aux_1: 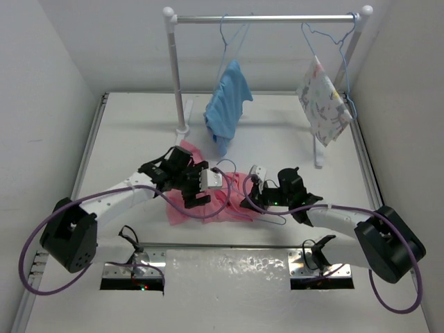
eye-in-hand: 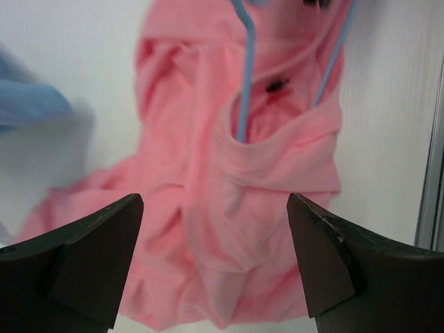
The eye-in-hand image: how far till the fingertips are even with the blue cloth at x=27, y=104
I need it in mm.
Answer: 102
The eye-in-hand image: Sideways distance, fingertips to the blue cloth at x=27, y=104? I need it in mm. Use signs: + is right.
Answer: -157
